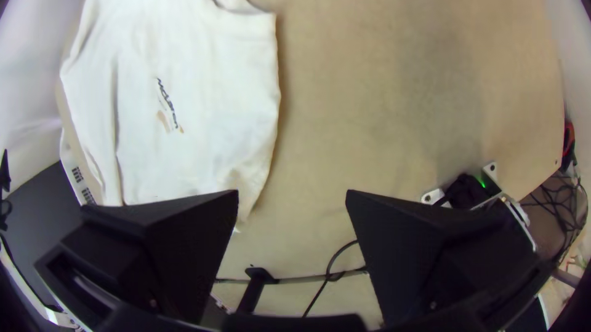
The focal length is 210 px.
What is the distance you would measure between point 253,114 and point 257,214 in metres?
0.14

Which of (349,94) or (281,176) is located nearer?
(349,94)

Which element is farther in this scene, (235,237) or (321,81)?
(235,237)

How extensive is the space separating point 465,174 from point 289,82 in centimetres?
22.7

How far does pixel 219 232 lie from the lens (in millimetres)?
83

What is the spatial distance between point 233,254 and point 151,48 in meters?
0.36

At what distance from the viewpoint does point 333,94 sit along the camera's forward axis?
0.643 feet

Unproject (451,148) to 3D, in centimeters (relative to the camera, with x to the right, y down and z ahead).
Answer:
(16.9, 0.8, 18.4)

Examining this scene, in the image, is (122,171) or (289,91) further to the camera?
(122,171)

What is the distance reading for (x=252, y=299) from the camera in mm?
285

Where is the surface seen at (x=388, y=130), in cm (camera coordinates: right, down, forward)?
(9.2, -1.1, 19.5)

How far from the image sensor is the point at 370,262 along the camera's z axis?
0.08m

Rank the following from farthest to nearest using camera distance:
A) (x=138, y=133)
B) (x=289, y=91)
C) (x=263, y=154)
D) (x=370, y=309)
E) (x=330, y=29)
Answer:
(x=370, y=309) > (x=138, y=133) > (x=263, y=154) > (x=289, y=91) > (x=330, y=29)

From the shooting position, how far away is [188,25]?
198 mm

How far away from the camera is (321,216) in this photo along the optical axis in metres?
0.25

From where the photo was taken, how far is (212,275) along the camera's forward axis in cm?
7.4

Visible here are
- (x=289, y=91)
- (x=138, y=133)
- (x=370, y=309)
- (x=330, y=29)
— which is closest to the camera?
(x=330, y=29)

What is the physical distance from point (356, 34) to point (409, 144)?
0.395 ft

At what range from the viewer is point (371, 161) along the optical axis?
0.692ft

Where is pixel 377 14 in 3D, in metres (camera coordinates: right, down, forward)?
(0.074, -0.116, 0.158)

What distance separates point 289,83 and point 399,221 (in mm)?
167

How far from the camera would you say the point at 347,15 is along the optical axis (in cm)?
16.5

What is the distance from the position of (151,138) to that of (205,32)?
0.18 m
